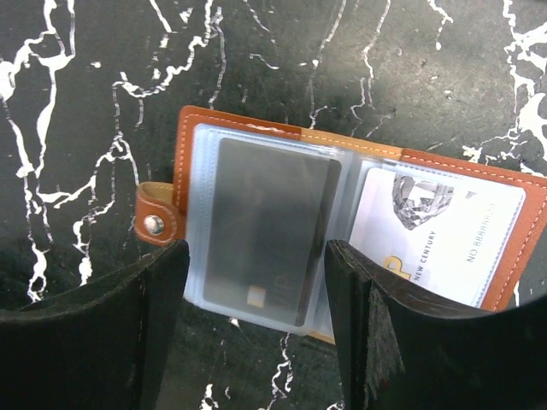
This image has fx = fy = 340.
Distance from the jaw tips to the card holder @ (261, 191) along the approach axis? about 0.019 m
